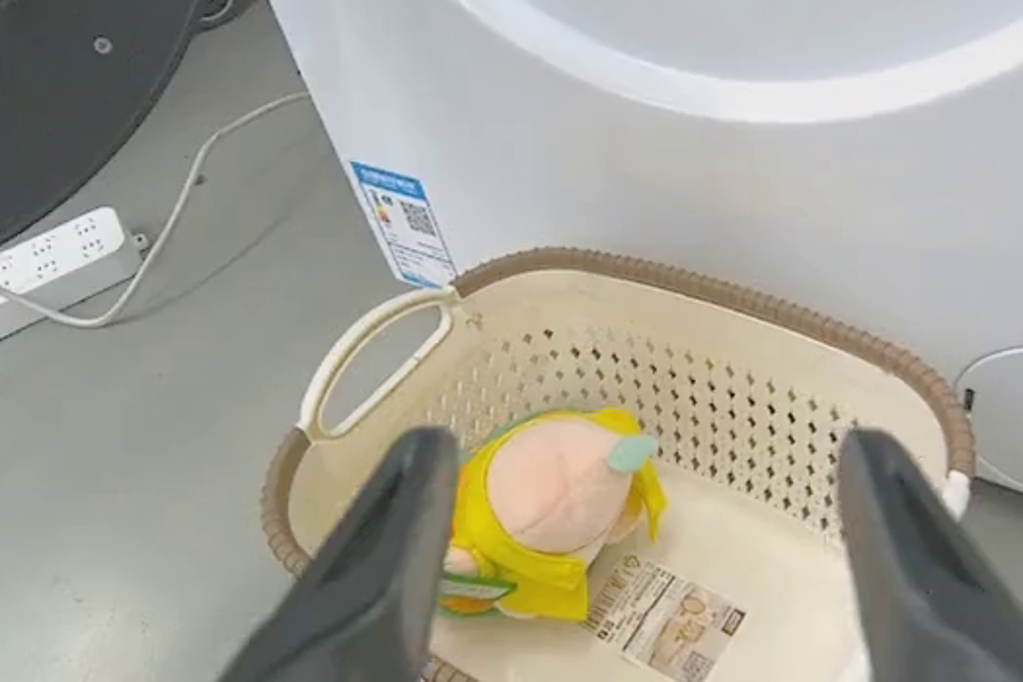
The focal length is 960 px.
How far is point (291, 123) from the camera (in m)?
1.050
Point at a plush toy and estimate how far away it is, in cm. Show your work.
Pixel: (558, 480)
Edges: (549, 616), (561, 412)
Span in the image = sqrt((561 - 549)**2 + (616 - 412)**2) = 204 px
Real span ~ 10.3 cm
Depth = focal length * real span / span in the image = 960 * 10.3 / 204 = 48.5 cm
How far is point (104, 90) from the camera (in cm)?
46.8
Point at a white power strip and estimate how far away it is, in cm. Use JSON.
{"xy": [73, 260], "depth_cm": 88.5}
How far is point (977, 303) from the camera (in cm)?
44.3
